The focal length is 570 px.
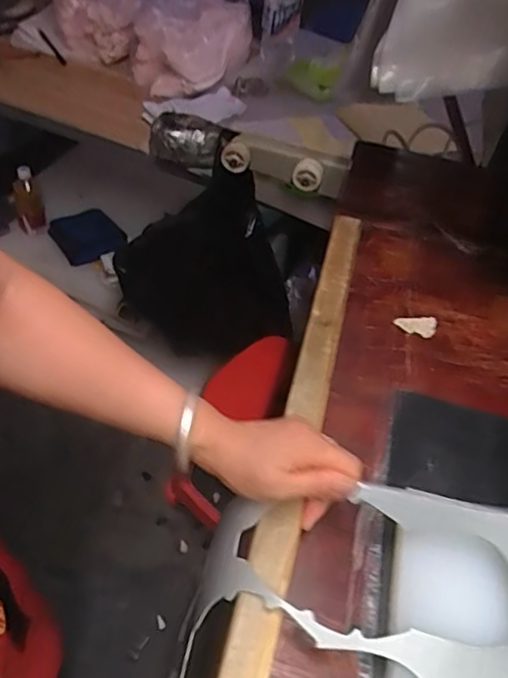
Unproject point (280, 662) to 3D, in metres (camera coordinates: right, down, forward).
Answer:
(0.018, 0.226, 0.396)

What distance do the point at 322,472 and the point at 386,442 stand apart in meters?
0.117

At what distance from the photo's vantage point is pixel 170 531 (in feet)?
4.302

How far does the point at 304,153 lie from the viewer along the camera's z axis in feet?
2.782

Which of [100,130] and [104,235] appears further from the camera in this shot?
[104,235]

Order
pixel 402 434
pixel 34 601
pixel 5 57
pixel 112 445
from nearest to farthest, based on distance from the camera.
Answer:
1. pixel 402 434
2. pixel 34 601
3. pixel 5 57
4. pixel 112 445

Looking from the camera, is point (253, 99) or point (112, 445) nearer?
point (253, 99)

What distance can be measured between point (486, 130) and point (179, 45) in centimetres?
60.7

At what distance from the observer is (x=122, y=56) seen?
1196 mm

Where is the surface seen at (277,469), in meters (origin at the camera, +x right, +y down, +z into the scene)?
(0.017, 0.094, 0.413)

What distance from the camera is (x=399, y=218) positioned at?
0.735 m

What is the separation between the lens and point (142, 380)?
0.417 meters

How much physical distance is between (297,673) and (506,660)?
13.8cm

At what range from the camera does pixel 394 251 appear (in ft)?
2.246

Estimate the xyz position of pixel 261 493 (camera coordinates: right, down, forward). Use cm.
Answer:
(0.5, 11.3, 41.6)

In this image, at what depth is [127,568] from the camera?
1230 mm

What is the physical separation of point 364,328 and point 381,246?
136mm

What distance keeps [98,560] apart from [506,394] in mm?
977

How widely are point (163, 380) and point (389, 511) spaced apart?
0.193m

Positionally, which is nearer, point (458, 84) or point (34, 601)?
point (458, 84)

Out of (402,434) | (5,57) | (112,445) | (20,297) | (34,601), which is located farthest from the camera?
(112,445)

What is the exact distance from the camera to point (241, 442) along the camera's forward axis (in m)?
0.423

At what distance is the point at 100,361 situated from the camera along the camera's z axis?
1.332 feet
